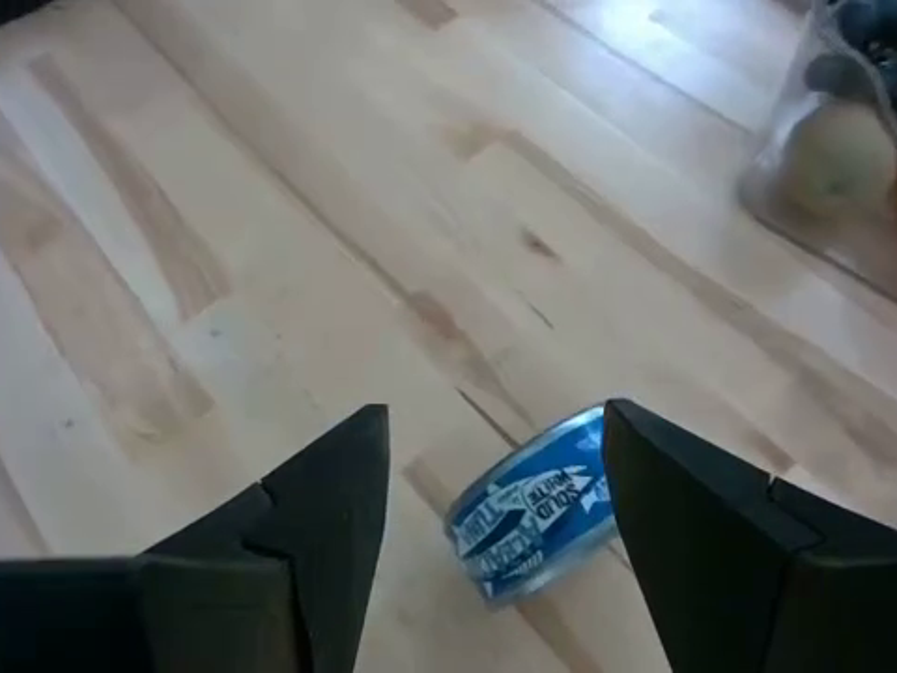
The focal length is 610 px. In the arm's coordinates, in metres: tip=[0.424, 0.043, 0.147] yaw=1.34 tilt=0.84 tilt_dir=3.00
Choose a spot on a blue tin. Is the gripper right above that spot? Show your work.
Blue tin: pixel (531, 520)
Spot straight below the gripper: (511, 517)
Offset right in the image ≈ 0.007 m
Offset up in the image ≈ -0.002 m
Image right, in the arm's axes = (cos(yaw), sin(yaw)) = (cos(1.34), sin(1.34)) = (0.229, 0.973)
Image up, in the arm's axes = (-sin(yaw), cos(yaw)) = (-0.973, 0.229)
Move = offset right × image right + offset up × image up = 0.007 × (0.229, 0.973) + (-0.002) × (-0.973, 0.229) = (0.004, 0.006) m
Goal = tip + move = (0.424, 0.043) + (0.004, 0.006) = (0.428, 0.049) m
Distance to move = √(0.004² + 0.006²) = 0.007 m
Lined up (within 0.02 m)? 0.007 < 0.02, so yes
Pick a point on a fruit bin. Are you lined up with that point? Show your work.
Fruit bin: pixel (851, 232)
Spot straight below the gripper: (511, 517)
Offset right in the image ≈ 0.176 m
Offset up in the image ≈ 0.151 m
Image right, in the arm's axes = (cos(yaw), sin(yaw)) = (cos(1.34), sin(1.34)) = (0.229, 0.973)
Image up, in the arm's axes = (-sin(yaw), cos(yaw)) = (-0.973, 0.229)
Move = offset right × image right + offset up × image up = 0.176 × (0.229, 0.973) + 0.151 × (-0.973, 0.229) = (-0.107, 0.206) m
Goal = tip + move = (0.424, 0.043) + (-0.107, 0.206) = (0.317, 0.249) m
Distance to move = √((-0.107)² + 0.206²) = 0.232 m
Lined up (within 0.02 m)? 0.232 ≥ 0.02, so no
